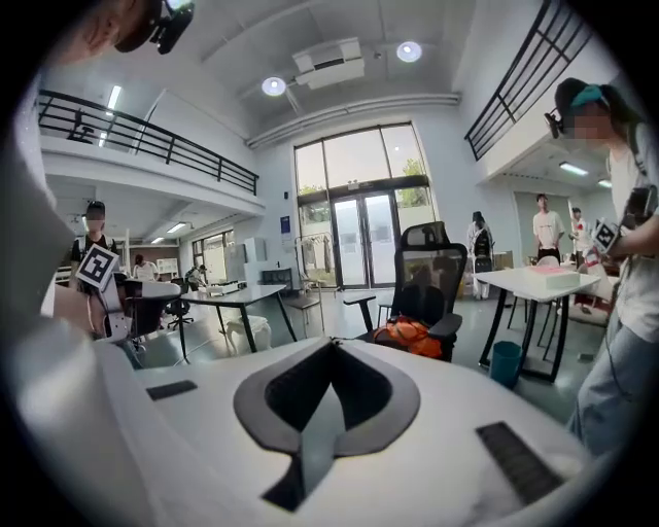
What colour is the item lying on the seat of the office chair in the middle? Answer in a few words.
Bright orange
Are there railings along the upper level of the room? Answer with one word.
Yes
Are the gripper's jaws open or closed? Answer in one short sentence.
The gripper's jaws look closed, with their tips meeting.
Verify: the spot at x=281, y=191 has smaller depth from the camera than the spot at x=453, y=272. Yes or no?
no
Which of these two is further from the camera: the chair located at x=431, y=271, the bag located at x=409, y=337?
chair
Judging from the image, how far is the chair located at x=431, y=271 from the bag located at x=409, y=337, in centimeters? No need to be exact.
46
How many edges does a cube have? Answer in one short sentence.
A cube has twelve edges.
